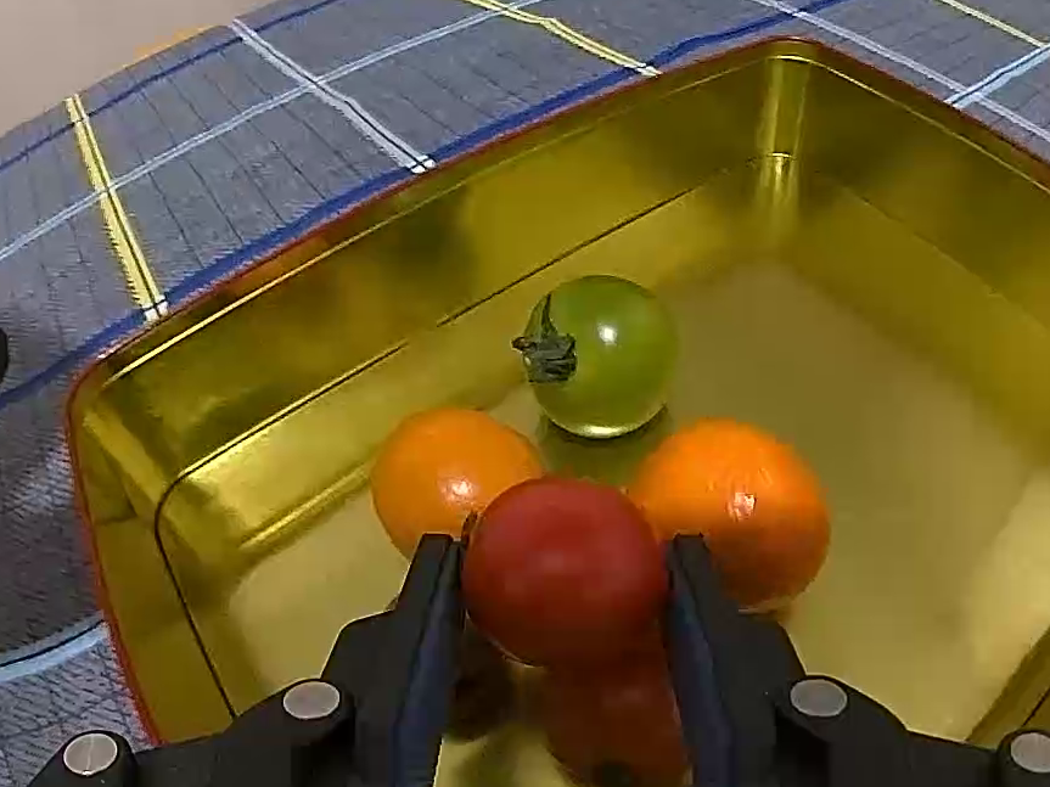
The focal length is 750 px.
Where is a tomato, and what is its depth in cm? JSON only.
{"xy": [566, 579], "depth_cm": 10.2}
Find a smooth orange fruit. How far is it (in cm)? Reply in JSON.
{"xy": [722, 481], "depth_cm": 12.8}
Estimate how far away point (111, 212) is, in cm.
27.1
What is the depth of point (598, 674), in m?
0.113
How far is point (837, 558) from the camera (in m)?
0.155
